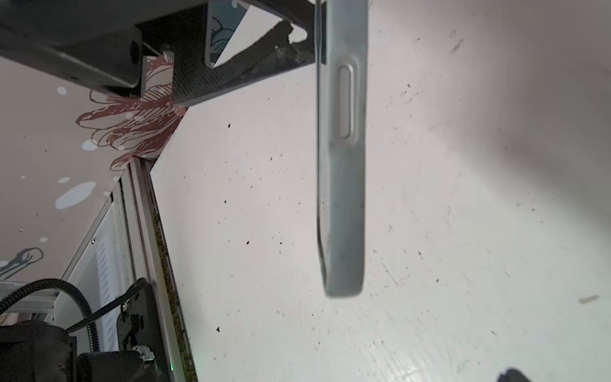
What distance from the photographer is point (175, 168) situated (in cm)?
48.4

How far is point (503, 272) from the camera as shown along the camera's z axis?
0.625ft

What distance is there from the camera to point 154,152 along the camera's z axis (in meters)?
0.603

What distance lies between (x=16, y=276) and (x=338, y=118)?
75.1 centimetres

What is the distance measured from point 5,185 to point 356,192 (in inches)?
24.49

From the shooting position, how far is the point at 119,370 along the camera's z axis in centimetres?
37.0

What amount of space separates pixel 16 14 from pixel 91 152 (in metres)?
0.555

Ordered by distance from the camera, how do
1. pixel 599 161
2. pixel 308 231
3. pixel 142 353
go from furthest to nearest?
pixel 142 353 → pixel 308 231 → pixel 599 161

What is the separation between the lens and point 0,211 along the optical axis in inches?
22.40

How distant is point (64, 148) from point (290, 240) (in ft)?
1.354

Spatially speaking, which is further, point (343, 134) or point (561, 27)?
point (561, 27)

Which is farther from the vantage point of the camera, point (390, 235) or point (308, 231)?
point (308, 231)

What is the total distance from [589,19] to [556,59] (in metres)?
0.024

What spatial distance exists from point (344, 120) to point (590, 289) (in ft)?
0.501

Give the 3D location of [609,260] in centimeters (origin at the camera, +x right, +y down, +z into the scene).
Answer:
(13.9, 2.9, 16.0)

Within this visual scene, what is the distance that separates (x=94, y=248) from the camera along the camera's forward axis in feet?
1.970

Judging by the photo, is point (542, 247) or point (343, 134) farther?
point (542, 247)

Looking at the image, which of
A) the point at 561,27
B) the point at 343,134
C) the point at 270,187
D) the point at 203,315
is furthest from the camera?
the point at 203,315

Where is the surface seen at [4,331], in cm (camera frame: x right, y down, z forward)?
(-23.7, 10.3, 31.9)

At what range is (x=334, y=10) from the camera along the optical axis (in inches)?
3.54

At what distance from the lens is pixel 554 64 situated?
0.632 ft

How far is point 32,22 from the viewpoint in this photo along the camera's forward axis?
0.075m

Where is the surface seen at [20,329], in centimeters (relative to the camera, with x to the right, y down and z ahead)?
(-23.0, 10.4, 32.5)
